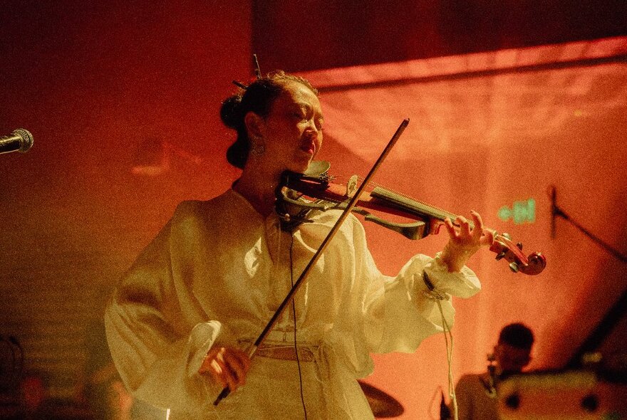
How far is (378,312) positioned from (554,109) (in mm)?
1331

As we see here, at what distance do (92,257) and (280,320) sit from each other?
49.8 inches

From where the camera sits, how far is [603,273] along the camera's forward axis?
2.12m

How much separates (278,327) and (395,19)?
1654 mm

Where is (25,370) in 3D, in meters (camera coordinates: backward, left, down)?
(-2.21, 1.22, 0.68)

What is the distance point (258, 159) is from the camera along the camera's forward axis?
158cm

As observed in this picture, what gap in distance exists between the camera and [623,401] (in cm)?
212

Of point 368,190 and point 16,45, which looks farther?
point 16,45

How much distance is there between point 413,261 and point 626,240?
1216 millimetres

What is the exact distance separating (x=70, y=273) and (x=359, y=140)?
1399 millimetres

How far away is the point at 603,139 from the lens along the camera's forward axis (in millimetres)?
2139

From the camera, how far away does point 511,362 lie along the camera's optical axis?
2.16 metres

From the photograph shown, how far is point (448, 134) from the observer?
2.30 meters

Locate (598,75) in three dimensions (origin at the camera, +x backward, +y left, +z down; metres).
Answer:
(-2.17, -1.18, -0.56)

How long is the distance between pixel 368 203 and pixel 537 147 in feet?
3.67

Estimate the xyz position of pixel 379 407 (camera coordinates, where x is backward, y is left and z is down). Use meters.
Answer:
(-2.18, -0.27, 0.82)

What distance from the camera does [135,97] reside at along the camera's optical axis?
235cm

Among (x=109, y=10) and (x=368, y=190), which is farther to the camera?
(x=109, y=10)

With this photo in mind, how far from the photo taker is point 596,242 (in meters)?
2.12

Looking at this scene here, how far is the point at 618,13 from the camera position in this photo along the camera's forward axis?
214cm

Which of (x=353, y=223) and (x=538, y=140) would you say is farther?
(x=538, y=140)
